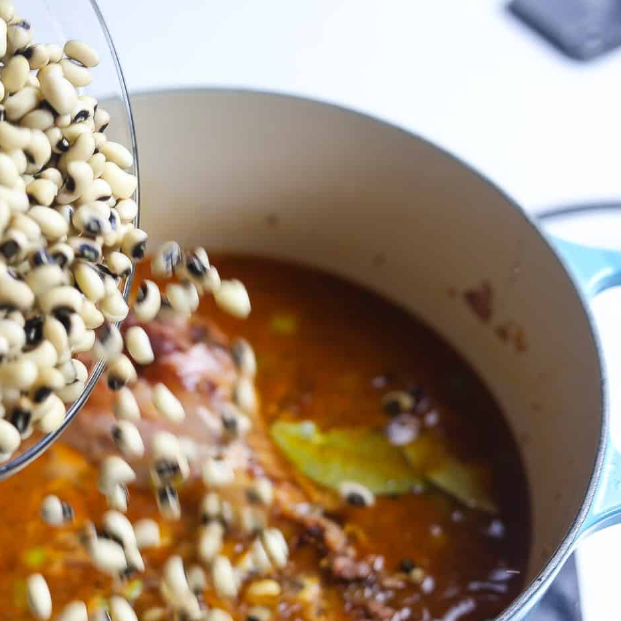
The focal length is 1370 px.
**Before I do anything, I need to know how wide the piece of meat in pot at column 186, row 379 is.**
approximately 5.6 cm

